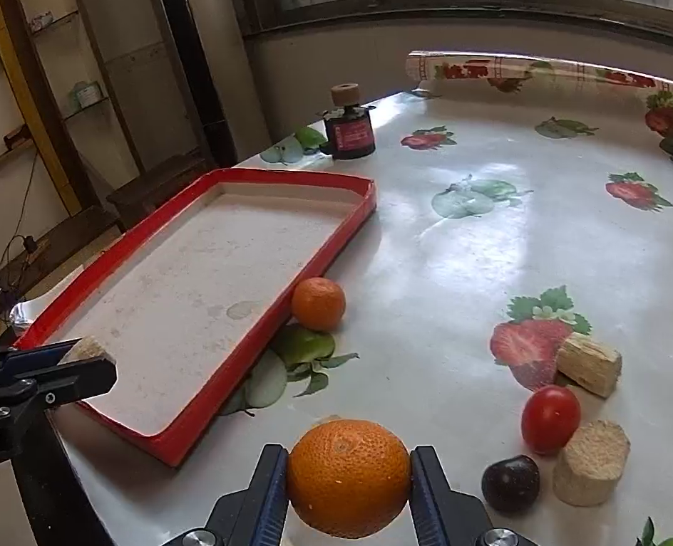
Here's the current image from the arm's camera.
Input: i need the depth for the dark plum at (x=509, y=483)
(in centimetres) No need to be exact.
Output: approx. 16 cm
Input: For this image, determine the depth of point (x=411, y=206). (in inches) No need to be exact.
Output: approx. 16 in
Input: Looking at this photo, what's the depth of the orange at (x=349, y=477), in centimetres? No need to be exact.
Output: approx. 10 cm
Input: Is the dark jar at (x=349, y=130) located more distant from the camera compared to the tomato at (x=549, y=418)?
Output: yes
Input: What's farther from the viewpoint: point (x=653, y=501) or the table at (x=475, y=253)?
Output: the table at (x=475, y=253)
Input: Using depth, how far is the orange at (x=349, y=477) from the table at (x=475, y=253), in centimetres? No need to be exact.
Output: approx. 26 cm
